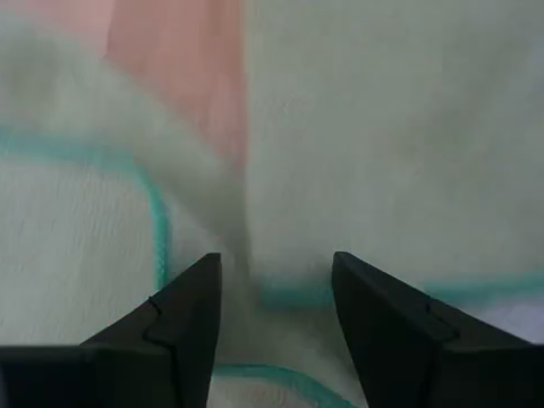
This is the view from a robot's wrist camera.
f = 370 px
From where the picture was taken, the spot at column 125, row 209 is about 5.3 inches away.
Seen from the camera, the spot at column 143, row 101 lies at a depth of 5.9 inches.
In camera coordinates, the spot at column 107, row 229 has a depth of 5.2 inches.
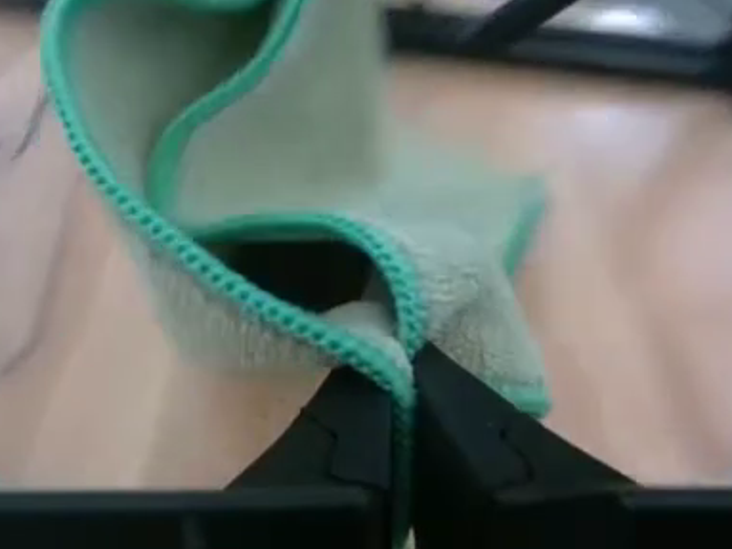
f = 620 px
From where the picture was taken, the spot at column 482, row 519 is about 2.4 inches away.
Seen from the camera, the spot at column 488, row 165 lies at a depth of 16.9 inches.
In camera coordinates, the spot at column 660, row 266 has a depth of 14.9 inches.
